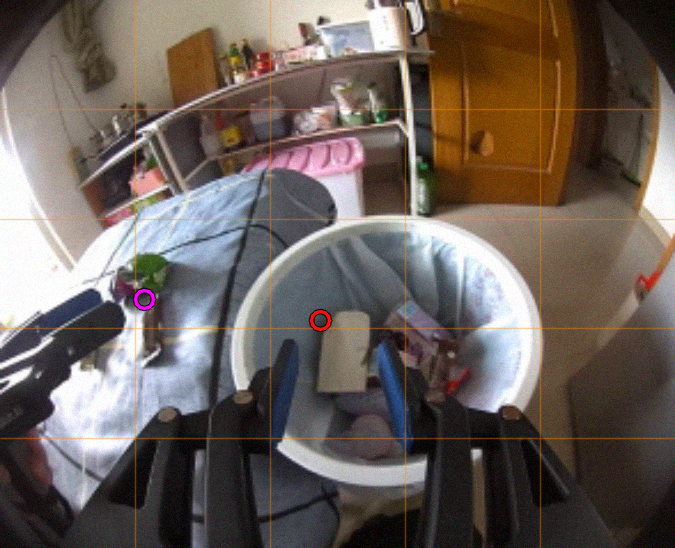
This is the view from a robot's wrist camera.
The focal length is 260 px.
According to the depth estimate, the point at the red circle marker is twenty-eight centimetres from the camera.
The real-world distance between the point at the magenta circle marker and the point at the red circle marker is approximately twenty-two centimetres.
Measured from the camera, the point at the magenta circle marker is twenty-five centimetres away.
